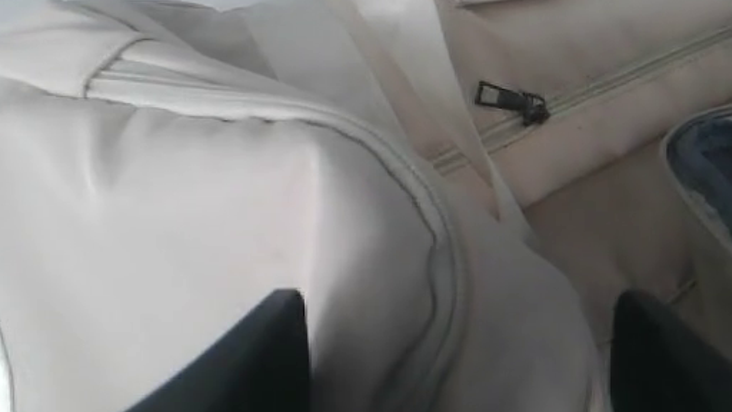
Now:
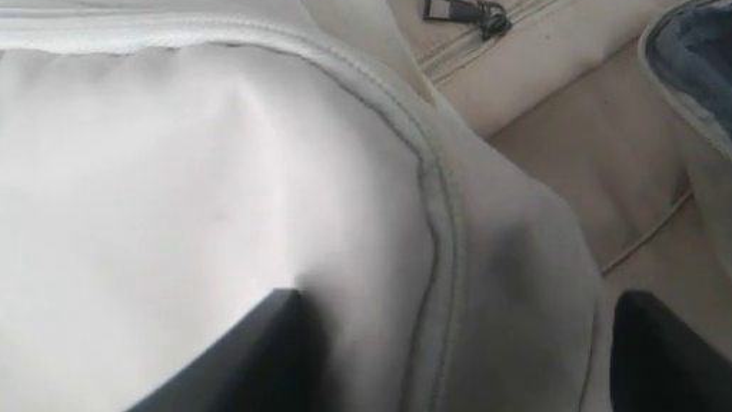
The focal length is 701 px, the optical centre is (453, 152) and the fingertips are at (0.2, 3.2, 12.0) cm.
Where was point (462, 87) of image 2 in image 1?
[504, 164]
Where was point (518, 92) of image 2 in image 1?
[551, 173]
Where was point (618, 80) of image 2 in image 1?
[640, 173]
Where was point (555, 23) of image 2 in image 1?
[587, 117]
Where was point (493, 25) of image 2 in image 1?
[534, 113]
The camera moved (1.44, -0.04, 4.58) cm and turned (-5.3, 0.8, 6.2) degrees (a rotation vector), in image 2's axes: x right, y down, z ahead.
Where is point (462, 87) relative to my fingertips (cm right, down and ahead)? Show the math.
Same point in image 1: (504, 164)
Lens distortion: small
Without the rotation = (504, 164) rotated by (5.3, -0.8, -6.2) degrees = (492, 94)
Parallax in x = 492 - 462 = 30 px
Pixels from centre = 492 - 453 = 39 px
Depth = (focal length * move right - pixels from centre * move ahead) / parallax = (701 * 1.44 - 39 * 4.58) / 30 = (1009.44 - 178.62) / 30 = 830.82 / 30 = 27.7 cm
Right of the camera = (x - centre x) * depth / focal length = (462 - 453) * 27.7 / 701 = 0.4 cm
Down from the camera = (y - centre y) * depth / focal length = (87 - 152) * 27.7 / 701 = -2.6 cm
From the fingertips = (right, down, depth) - fingertips = (0.4, -2.6, 27.7) - (0.2, 3.2, 12.0) = (0.2, -5.8, 15.7) cm
Between the fingers? no
